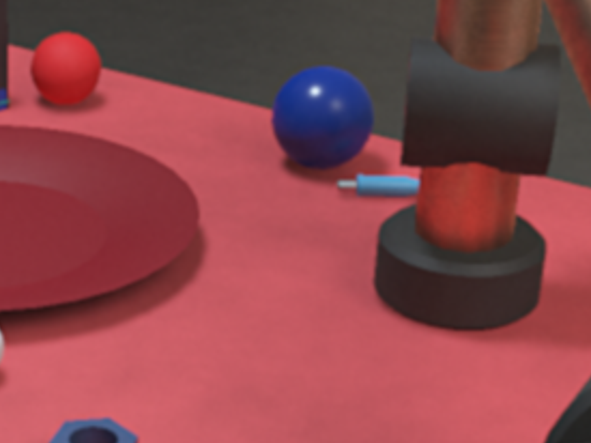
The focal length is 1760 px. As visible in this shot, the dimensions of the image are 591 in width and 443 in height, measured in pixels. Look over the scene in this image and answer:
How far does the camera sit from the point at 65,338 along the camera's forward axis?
809 mm

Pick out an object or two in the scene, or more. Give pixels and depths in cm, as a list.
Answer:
- ball (323,117): 96.8 cm

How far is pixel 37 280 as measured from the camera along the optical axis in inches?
33.53

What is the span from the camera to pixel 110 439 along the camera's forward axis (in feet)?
2.332

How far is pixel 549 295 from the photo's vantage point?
2.885 feet

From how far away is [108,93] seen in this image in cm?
109.3
